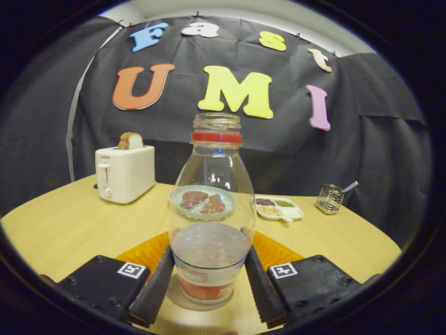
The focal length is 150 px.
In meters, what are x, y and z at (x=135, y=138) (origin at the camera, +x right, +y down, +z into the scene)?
(-0.278, -0.112, 0.423)

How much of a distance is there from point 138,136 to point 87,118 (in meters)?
0.484

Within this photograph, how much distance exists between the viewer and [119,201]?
31.7 centimetres

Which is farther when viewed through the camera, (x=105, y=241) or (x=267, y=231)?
(x=267, y=231)

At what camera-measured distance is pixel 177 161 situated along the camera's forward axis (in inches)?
24.59

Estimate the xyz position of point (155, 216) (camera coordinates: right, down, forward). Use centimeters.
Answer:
(-15.2, 12.8, 30.6)

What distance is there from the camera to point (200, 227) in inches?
3.26

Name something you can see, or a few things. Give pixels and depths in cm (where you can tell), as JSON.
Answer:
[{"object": "worktop", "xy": [65, 227]}, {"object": "juice bottle", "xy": [211, 204], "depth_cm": 8.4}]

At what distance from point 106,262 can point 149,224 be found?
0.799 feet

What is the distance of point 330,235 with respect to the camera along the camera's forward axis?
30.4cm

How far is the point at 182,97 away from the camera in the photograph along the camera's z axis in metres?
0.599

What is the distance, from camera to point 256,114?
2.139ft

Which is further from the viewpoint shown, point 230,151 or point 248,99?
point 248,99

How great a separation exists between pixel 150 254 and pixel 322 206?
576 mm

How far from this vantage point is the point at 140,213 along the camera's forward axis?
0.301m

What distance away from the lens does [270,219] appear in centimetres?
37.6

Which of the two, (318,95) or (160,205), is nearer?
(160,205)

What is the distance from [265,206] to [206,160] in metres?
0.395
